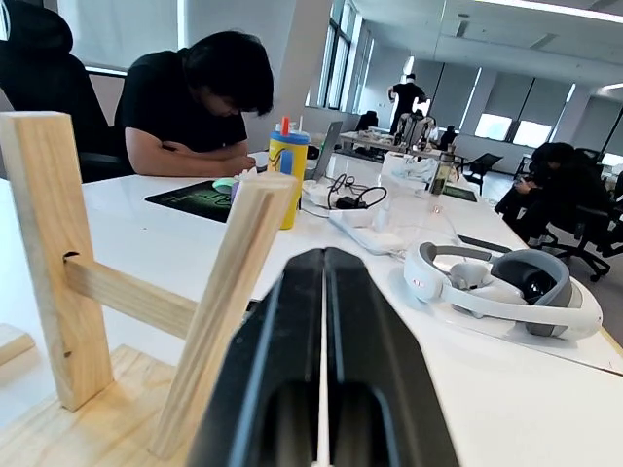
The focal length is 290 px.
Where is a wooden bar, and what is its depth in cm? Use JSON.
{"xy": [40, 153], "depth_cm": 18.6}
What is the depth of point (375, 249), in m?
0.648
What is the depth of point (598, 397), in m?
0.364
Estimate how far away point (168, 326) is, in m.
0.199
